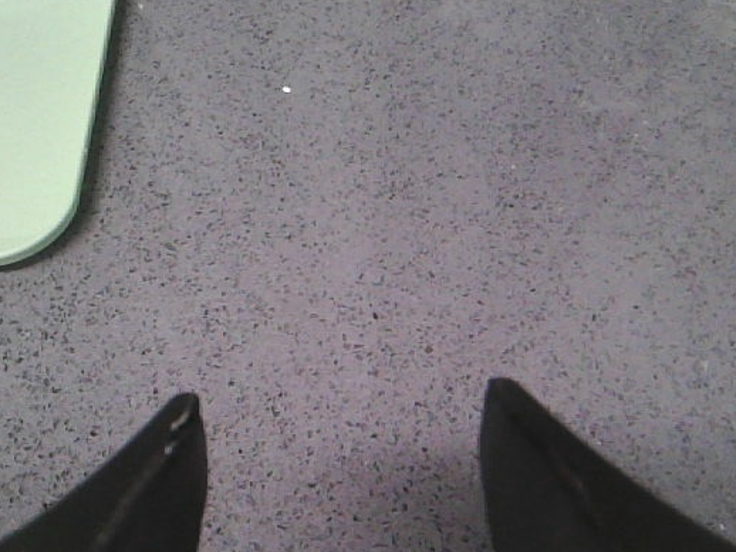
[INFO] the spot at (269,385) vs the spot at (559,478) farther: spot at (269,385)
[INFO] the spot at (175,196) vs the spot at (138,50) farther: spot at (138,50)
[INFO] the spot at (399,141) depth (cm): 35.5
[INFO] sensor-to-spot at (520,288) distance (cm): 31.3
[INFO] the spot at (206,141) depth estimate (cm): 35.0
